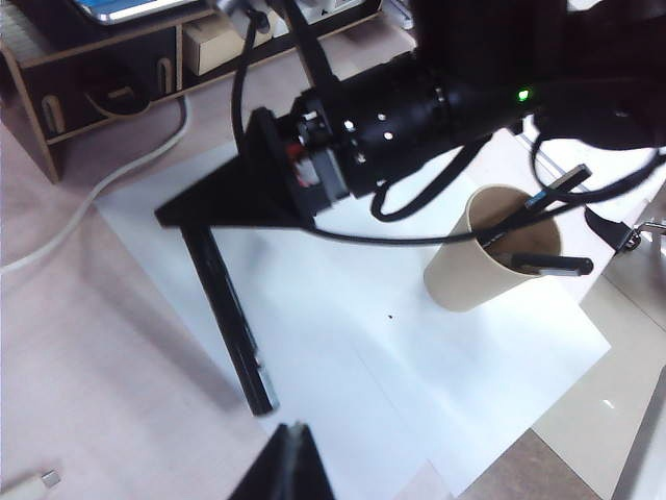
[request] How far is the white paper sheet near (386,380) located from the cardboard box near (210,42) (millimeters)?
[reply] 289
